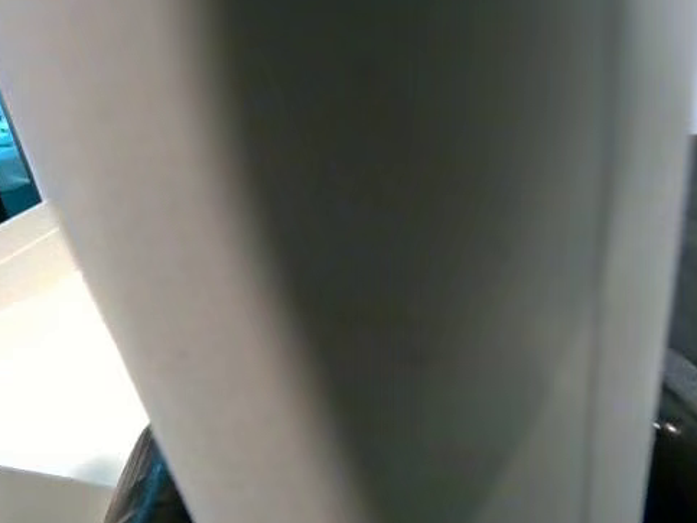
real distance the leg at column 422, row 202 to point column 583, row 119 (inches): 1.4
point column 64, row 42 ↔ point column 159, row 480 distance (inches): 1.8
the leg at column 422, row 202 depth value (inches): 1.9
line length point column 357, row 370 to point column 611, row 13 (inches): 2.4
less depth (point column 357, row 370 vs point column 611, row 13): point column 357, row 370
